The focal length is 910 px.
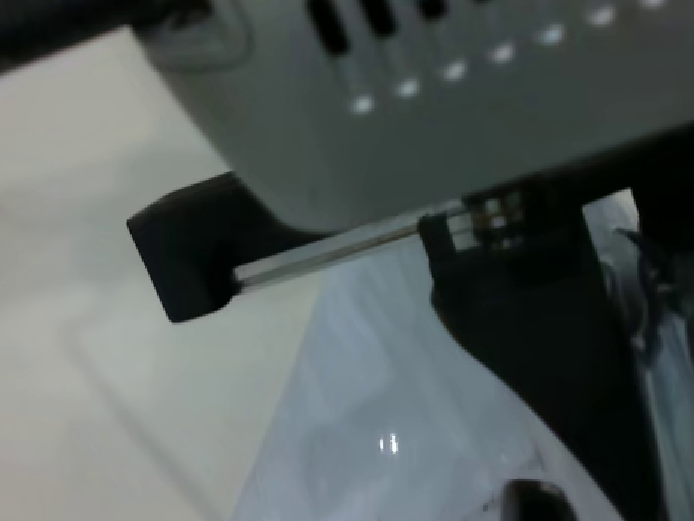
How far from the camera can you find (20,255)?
1.219 ft

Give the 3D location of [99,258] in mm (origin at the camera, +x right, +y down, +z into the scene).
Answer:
(-100, -1, 367)

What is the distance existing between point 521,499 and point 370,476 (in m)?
0.205

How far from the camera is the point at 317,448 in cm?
32.3

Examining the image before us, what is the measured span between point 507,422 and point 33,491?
0.560ft

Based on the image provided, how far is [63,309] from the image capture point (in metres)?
0.358

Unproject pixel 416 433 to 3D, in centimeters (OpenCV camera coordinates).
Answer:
(2.5, 6.2, 32.2)

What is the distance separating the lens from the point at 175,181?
38.1 centimetres

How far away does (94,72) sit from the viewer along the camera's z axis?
1.353ft

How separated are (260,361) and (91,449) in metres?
0.069

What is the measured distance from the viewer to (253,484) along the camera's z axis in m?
0.319

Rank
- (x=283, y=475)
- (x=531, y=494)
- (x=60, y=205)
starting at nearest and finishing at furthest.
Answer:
1. (x=531, y=494)
2. (x=283, y=475)
3. (x=60, y=205)

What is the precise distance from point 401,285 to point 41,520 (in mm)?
155

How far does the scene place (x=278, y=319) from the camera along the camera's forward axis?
13.68 inches

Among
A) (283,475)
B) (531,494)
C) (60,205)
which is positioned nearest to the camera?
(531,494)

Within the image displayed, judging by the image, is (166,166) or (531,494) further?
(166,166)

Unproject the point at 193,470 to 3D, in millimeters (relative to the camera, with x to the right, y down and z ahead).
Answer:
(-55, 75, 323)

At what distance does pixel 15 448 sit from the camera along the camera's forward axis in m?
0.333

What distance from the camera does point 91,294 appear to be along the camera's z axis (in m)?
0.360

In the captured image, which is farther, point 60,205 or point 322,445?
point 60,205

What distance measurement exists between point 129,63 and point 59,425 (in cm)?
16.9

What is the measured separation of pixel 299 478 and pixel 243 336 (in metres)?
0.060

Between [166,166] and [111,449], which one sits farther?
[166,166]
